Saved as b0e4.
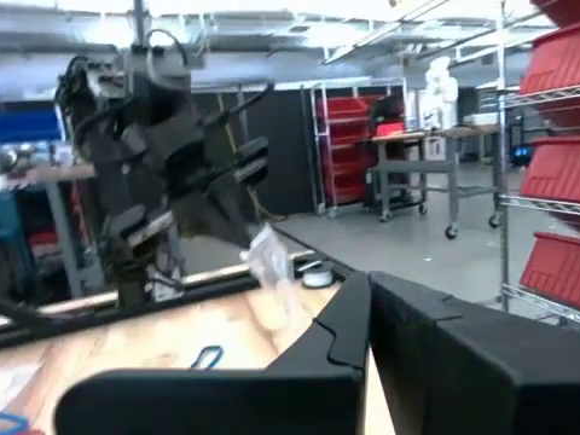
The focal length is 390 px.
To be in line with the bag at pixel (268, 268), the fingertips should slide 7 cm left.
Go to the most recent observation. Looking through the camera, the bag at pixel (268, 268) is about 37 cm away.
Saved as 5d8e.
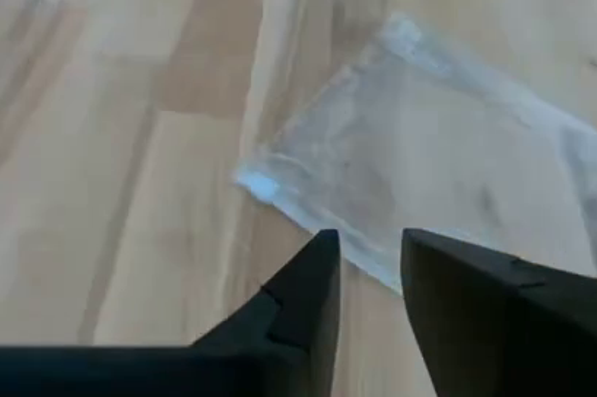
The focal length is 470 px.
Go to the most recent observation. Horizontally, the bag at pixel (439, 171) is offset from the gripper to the right.
